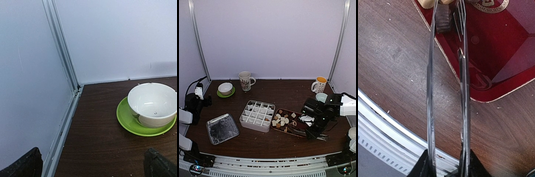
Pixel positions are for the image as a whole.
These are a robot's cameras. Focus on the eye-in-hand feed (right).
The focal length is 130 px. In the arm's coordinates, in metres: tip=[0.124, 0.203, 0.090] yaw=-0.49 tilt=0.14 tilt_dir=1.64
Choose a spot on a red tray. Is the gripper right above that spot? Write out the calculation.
Red tray: pixel (503, 47)
Spot straight below the gripper: (452, 109)
Gap right in the picture ≈ 0.066 m
Gap up in the picture ≈ 0.084 m
Picture right, in the arm's axes = (cos(yaw), sin(yaw)) = (cos(-0.49), sin(-0.49)) = (0.882, -0.471)
Picture up, in the arm's axes = (-sin(yaw), cos(yaw)) = (0.471, 0.882)
Move = gap right × picture right + gap up × picture up = 0.066 × (0.882, -0.471) + 0.084 × (0.471, 0.882) = (0.098, 0.043) m
Goal = tip + move = (0.124, 0.203) + (0.098, 0.043) = (0.222, 0.246) m
Distance to move = √(0.098² + 0.043²) = 0.107 m
Lined up (within 0.02 m)? 0.107 ≥ 0.02, so no
